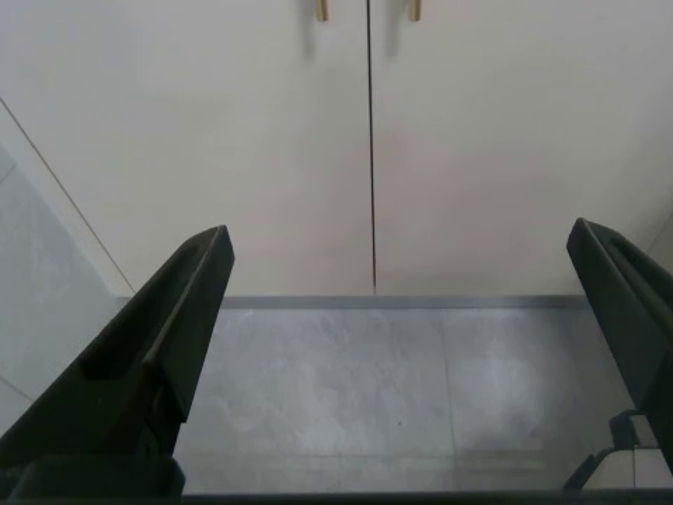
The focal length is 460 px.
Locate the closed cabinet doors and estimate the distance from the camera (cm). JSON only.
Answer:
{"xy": [370, 140], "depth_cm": 53.8}

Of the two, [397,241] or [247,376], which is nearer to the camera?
[397,241]

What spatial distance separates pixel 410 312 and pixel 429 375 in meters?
0.142

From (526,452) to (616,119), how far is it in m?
0.526

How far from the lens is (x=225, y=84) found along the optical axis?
1.625 feet

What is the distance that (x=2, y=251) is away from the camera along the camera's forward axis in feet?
1.935

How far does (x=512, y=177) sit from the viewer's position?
0.565 m

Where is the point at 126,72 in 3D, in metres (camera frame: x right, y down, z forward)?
(-0.218, -0.188, 0.492)

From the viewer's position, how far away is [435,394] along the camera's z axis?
79.4 centimetres

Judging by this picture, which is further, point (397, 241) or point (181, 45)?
point (397, 241)

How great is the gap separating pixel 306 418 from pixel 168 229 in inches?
15.31

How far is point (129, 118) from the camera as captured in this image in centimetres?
53.9

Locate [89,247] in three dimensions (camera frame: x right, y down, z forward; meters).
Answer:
(-0.380, -0.007, 0.730)

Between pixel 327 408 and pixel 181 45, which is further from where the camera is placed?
pixel 327 408

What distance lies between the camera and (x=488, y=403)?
77.4cm

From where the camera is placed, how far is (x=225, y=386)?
2.764 feet

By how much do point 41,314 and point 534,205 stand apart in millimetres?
696

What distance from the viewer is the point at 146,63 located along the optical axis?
1.584ft
